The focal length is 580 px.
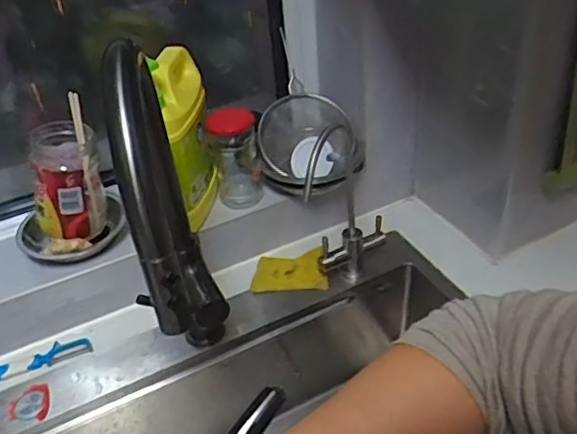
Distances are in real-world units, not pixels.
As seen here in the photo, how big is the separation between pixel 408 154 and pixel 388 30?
20.3 cm

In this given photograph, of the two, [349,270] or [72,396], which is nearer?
[72,396]

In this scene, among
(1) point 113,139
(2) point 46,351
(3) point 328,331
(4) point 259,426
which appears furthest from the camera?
(3) point 328,331

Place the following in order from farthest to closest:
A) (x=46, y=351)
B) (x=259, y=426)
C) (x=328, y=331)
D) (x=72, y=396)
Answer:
(x=328, y=331) > (x=46, y=351) > (x=72, y=396) > (x=259, y=426)

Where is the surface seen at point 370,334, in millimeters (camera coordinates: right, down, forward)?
(133, 192, 944)

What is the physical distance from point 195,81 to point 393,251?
38.5 cm

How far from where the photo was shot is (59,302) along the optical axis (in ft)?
2.60

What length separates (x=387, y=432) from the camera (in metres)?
0.34

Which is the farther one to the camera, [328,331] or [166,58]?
[328,331]

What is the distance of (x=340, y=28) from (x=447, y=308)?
61.0cm

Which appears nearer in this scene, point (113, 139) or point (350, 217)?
point (113, 139)

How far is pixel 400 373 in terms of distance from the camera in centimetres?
36.4

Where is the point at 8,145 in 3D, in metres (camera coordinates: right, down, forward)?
(-0.902, -0.229, 1.871)

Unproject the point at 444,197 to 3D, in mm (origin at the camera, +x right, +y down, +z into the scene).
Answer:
(269, -34, 1005)

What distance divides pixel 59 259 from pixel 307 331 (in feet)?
1.21

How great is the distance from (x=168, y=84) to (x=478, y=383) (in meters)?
0.52

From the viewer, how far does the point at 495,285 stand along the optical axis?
86.3 centimetres

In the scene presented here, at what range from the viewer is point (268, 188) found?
0.88 meters

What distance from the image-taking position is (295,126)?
0.92 meters

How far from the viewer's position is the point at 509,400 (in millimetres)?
363

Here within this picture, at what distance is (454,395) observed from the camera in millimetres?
358

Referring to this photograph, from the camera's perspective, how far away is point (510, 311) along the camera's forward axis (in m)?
0.38

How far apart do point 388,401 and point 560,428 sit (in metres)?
0.10
